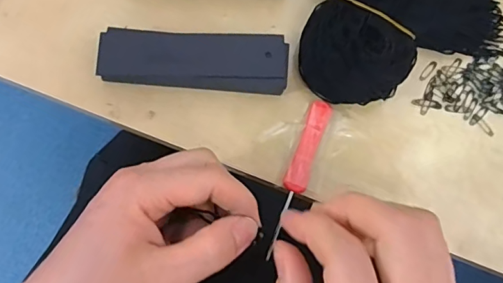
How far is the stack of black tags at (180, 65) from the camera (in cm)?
31.0
